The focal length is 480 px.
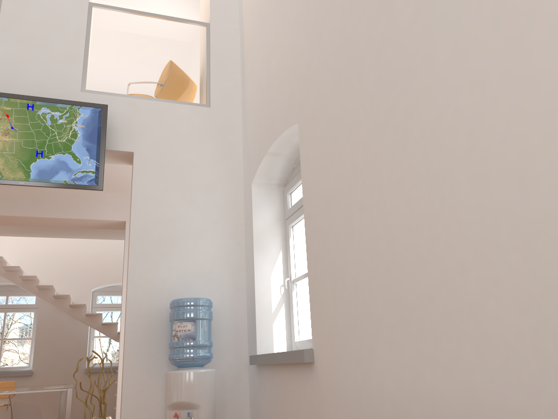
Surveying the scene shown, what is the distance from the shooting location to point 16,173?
432 centimetres

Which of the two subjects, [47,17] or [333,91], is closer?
[333,91]

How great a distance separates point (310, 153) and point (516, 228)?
190 centimetres

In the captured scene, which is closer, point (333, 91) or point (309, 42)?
point (333, 91)

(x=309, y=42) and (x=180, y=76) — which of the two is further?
(x=180, y=76)

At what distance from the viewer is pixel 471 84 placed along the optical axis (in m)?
1.83

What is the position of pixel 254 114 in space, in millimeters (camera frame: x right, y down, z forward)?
(-248, -945, 4832)

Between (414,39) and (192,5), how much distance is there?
699 cm

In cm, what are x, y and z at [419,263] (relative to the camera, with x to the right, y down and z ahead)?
(60, 23, 207)

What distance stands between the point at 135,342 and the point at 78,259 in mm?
6799

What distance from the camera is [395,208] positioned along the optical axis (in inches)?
89.6

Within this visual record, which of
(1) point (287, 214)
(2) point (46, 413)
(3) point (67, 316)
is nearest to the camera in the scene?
(1) point (287, 214)

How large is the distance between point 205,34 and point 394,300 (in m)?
4.32

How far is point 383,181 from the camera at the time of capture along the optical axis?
94.2 inches

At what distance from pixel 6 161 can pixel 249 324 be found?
2.64 m

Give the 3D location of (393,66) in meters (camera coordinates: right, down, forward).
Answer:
(0.56, -0.70, 2.36)

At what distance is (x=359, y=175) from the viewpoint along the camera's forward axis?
2638 mm

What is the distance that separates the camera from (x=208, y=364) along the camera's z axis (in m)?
4.43

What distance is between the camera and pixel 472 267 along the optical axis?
1766 mm

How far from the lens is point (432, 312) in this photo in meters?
1.97

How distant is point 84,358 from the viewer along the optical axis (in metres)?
9.84

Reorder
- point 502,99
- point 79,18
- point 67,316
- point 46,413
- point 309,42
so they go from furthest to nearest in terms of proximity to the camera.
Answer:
point 67,316 → point 46,413 → point 79,18 → point 309,42 → point 502,99

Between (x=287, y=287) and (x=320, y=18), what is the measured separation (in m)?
2.41
